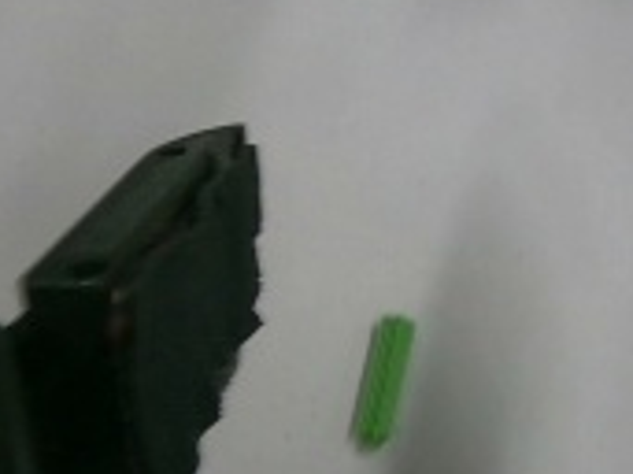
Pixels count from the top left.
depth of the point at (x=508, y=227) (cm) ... 17.7
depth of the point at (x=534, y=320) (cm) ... 16.8
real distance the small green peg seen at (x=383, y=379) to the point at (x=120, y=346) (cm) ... 9.5
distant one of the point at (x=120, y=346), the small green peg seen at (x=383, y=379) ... small green peg seen at (x=383, y=379)
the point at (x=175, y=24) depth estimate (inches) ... 7.8
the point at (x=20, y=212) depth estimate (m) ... 0.176
